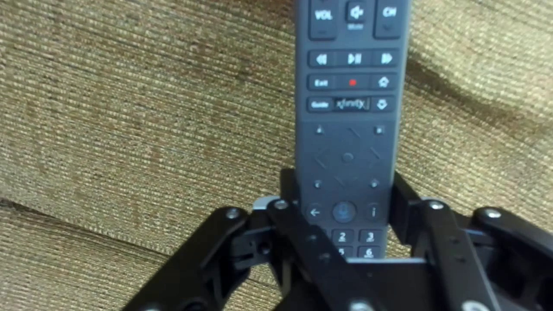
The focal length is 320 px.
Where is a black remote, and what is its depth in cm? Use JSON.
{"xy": [352, 33], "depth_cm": 12.7}
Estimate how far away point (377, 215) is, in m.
0.152
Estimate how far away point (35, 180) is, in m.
0.202
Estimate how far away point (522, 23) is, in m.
0.169
